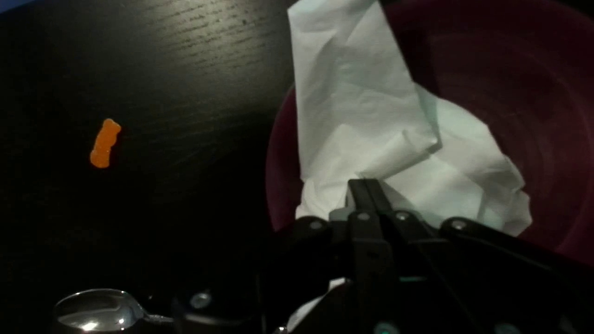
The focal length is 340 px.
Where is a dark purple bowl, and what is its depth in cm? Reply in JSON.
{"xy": [547, 135], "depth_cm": 17.3}
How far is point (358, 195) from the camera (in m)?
0.15
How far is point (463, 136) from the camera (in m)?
0.17
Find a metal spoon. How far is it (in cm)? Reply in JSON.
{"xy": [100, 310], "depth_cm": 23.5}
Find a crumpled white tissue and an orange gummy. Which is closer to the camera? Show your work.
Crumpled white tissue: pixel (357, 111), depth ≈ 16.7 cm
Orange gummy: pixel (104, 144), depth ≈ 22.4 cm
Compare the depths: 16.7 < 22.4
Closer to the camera: crumpled white tissue
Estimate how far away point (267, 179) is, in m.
0.18
